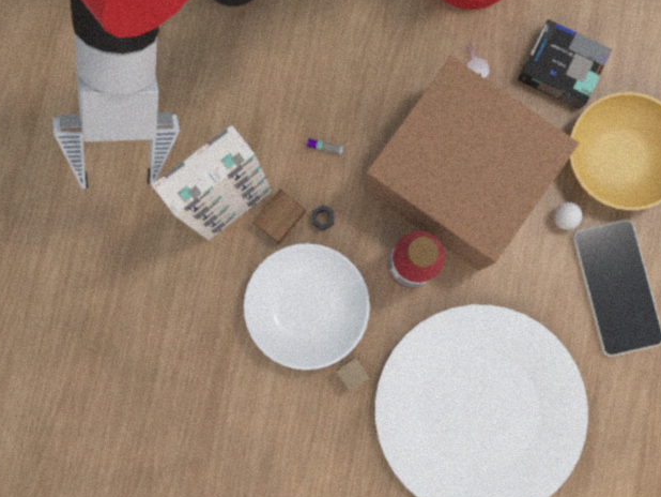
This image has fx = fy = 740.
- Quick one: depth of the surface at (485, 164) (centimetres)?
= 78.9
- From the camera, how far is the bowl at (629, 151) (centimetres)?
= 88.5
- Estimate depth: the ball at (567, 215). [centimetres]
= 85.0
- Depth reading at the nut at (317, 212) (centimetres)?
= 87.1
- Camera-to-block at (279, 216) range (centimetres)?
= 86.2
